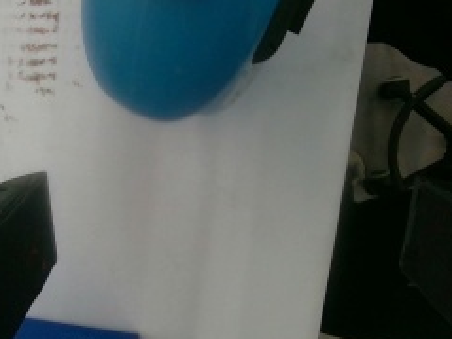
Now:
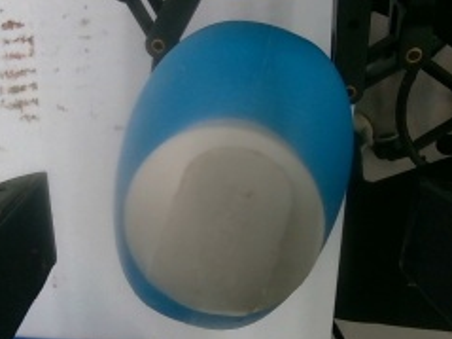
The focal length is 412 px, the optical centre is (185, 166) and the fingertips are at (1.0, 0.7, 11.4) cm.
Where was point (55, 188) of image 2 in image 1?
[60, 165]
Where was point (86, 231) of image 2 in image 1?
[84, 209]
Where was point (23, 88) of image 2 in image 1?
[42, 61]
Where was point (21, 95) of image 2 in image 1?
[40, 68]
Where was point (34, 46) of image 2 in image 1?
[59, 23]
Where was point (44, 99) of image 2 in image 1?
[61, 74]
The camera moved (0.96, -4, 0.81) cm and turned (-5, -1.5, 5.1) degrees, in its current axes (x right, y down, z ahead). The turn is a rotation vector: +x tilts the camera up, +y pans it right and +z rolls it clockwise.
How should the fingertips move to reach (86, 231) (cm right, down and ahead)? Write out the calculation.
Same point in image 1: (84, 209)
Lens distortion: small
Corrected for the turn = (84, 209) rotated by (5, 1.5, -5.1) degrees = (99, 181)
Parallax in y = 181 - 231 = -50 px
Pixels from centre = 181 - 166 = 15 px
Depth = (focal length × move down - pixels from centre × move ahead) / parallax = (412 × (-4) - 15 × 0.81) / (-50) = (-1648 - 12.15) / (-50) = -1660.15 / (-50) = 33.2 cm
Right of the camera = (x - centre x) × depth / focal length = (86 - 185) × 33.2 / 412 = -8.0 cm
Down from the camera = (y - centre y) × depth / focal length = (231 - 166) × 33.2 / 412 = 5.2 cm
From the fingertips = (right, down, depth) - fingertips = (-8.0, 5.2, 33.2) - (1.0, 0.7, 11.4) = (-9.0, 4.5, 21.8) cm
Would closing now pinch that exact spot? no
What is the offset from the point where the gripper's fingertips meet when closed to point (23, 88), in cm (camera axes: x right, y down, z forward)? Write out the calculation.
Same point in image 1: (42, 61)
Lens distortion: small
Corrected for the turn = (42, 61) rotated by (5, 1.5, -5.1) degrees = (40, 36)
Parallax in y = 36 - 88 = -52 px
Pixels from centre = 36 - 166 = -130 px
Depth = (focal length × move down - pixels from centre × move ahead) / parallax = (412 × (-4) - (-130) × 0.81) / (-52) = (-1648 - (-105.3)) / (-52) = -1542.7 / (-52) = 29.7 cm
Right of the camera = (x - centre x) × depth / focal length = (23 - 185) × 29.7 / 412 = -11.7 cm
Down from the camera = (y - centre y) × depth / focal length = (88 - 166) × 29.7 / 412 = -5.6 cm
From the fingertips = (right, down, depth) - fingertips = (-11.7, -5.6, 29.7) - (1.0, 0.7, 11.4) = (-12.7, -6.3, 18.3) cm
Would closing now pinch that exact spot? no
